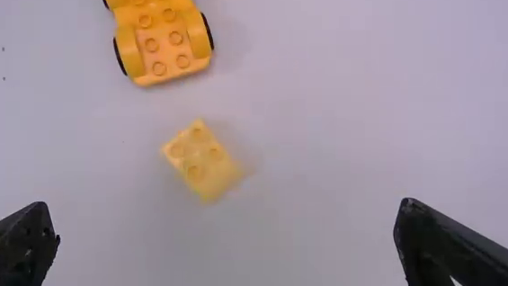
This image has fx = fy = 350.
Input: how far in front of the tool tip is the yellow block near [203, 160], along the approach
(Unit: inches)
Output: The forward offset of the yellow block near [203, 160] from the gripper's fingertips along the tool axis is 4.2 in.
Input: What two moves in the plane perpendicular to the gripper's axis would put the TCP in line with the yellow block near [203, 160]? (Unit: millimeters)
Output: The alignment correction needed for the yellow block near [203, 160] in gripper coordinates is 13 mm left and 60 mm down.
